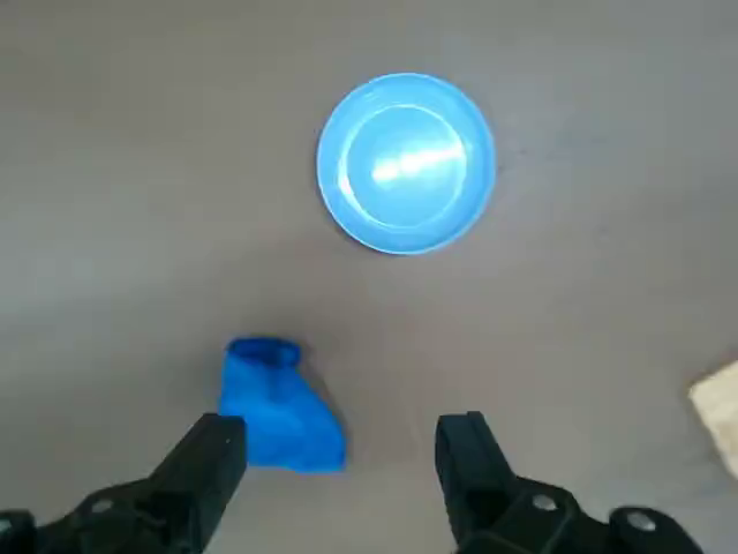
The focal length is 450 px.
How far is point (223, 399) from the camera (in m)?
0.52
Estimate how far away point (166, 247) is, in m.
0.53
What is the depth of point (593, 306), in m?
0.56
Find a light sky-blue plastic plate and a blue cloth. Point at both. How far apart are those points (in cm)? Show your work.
Light sky-blue plastic plate: pixel (406, 162), depth ≈ 51.6 cm
Blue cloth: pixel (293, 432), depth ≈ 54.0 cm
Gap in the image plane ≈ 34.8 cm
Depth gap = 54.0 - 51.6 = 2.4 cm
Total distance = sqrt(gap in the image plane^2 + depth gap^2) = sqrt(34.8^2 + 2.4^2) = 34.9 cm
